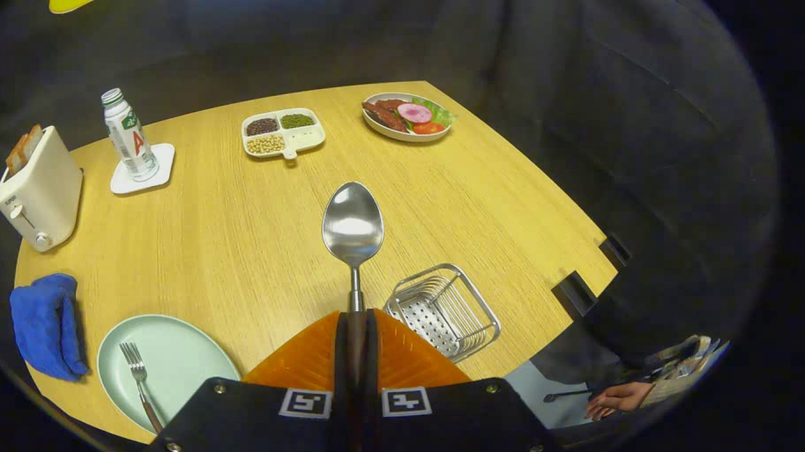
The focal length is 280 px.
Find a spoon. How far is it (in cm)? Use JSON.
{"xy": [354, 230], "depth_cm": 17.4}
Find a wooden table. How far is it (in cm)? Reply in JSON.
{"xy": [495, 199], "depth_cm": 45.3}
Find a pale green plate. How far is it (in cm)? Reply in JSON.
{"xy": [177, 353], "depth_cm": 21.6}
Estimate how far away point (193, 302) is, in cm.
28.0
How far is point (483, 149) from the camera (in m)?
0.570
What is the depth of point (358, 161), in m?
0.512
